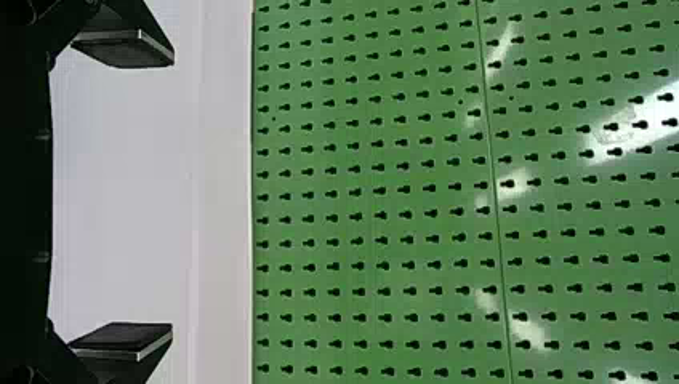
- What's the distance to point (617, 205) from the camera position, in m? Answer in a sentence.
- Point (617, 205) sits 0.638 m from the camera.
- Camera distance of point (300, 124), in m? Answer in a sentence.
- The estimated depth of point (300, 124) from the camera is 0.757 m.
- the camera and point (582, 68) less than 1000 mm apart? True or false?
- True
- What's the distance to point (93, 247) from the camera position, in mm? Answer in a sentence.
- Seen from the camera, point (93, 247) lies at a depth of 360 mm.
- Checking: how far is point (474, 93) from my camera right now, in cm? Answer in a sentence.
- In this image, the depth of point (474, 93) is roughly 70.5 cm.
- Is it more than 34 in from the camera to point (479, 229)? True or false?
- False
